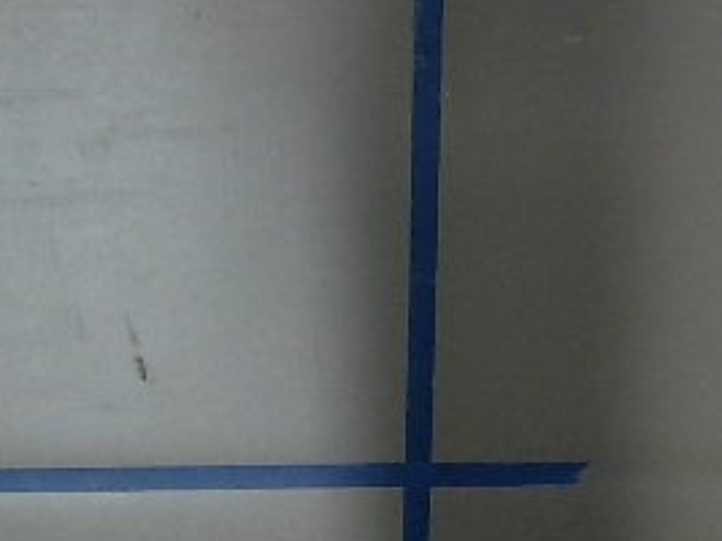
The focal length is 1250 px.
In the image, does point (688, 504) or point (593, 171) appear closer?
point (593, 171)

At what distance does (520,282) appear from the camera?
0.455m

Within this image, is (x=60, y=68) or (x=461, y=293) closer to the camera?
(x=60, y=68)

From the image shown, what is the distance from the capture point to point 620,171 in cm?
44.4

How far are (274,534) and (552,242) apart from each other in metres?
0.153

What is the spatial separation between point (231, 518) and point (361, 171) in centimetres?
14.3

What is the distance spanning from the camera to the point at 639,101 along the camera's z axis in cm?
43.6

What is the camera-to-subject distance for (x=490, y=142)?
1.435 feet

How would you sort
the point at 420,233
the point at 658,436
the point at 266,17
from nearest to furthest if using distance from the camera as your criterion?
1. the point at 266,17
2. the point at 420,233
3. the point at 658,436

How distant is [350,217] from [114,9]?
10.9 cm

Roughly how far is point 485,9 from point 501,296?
0.340 ft

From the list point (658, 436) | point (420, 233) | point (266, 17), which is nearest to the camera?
point (266, 17)

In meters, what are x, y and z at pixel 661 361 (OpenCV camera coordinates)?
(0.109, 0.033, 0.469)

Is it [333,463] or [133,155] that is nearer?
[133,155]

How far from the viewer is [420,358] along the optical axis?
46.3 cm

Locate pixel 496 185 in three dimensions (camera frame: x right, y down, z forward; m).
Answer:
(0.047, -0.030, 0.443)

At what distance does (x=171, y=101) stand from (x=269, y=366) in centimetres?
10.4

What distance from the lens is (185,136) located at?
430 mm

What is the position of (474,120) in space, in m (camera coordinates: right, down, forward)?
(0.039, -0.052, 0.435)

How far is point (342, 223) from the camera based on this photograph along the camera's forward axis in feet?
1.456

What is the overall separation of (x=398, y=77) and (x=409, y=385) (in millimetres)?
115

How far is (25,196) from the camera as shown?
0.433 meters

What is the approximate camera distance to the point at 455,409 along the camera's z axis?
1.544 feet
